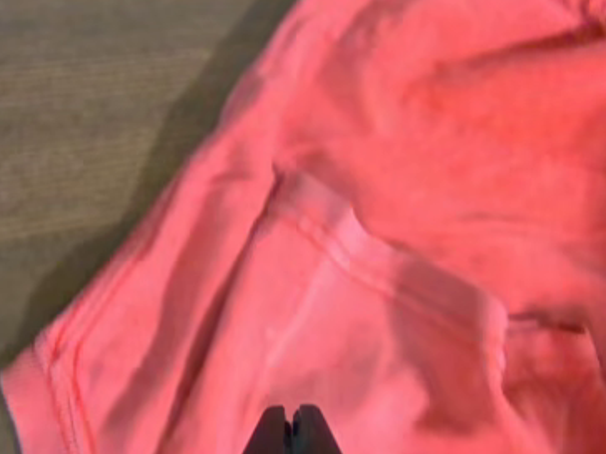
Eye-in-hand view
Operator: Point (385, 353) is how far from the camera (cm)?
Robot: 20.0 cm
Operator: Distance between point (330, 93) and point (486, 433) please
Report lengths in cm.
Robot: 14.1 cm
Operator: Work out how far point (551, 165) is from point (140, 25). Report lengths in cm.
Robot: 17.8 cm
